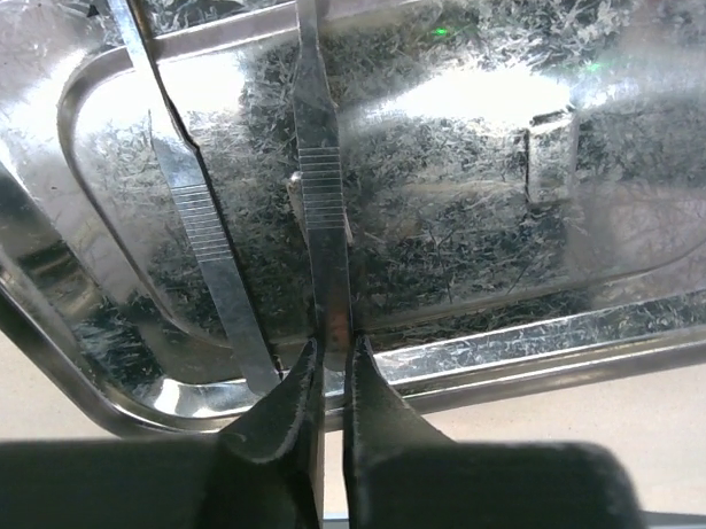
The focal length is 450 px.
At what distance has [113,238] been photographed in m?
0.12

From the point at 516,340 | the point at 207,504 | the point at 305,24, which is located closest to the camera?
the point at 207,504

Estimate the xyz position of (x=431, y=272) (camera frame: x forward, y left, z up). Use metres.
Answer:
(0.130, -0.023, -0.002)

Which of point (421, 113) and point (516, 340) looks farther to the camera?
point (516, 340)

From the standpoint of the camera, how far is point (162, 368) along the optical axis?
0.493 ft

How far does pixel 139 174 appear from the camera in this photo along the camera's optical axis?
0.11 meters

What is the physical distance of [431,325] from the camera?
0.468ft

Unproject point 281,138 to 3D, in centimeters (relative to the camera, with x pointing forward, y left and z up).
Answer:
(10.6, 1.7, 3.0)

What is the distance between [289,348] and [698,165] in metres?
0.13

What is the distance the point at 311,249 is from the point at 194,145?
0.127 ft

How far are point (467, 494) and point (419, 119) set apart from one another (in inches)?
3.53

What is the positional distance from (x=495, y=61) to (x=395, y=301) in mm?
70

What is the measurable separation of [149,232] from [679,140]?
0.14 meters

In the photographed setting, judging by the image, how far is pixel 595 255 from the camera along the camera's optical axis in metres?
0.13

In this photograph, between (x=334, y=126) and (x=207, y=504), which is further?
(x=334, y=126)

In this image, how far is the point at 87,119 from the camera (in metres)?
0.10

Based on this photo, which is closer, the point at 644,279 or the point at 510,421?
the point at 644,279

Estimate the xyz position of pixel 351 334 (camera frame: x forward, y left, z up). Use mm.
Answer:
(140, 0, -22)

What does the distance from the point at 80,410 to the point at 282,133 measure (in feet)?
0.39

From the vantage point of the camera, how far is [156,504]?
31 mm

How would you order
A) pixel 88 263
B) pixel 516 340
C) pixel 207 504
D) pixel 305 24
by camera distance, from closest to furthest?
pixel 207 504 < pixel 305 24 < pixel 88 263 < pixel 516 340

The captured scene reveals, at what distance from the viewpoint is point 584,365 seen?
152 mm

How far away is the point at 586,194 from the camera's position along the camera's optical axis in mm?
117
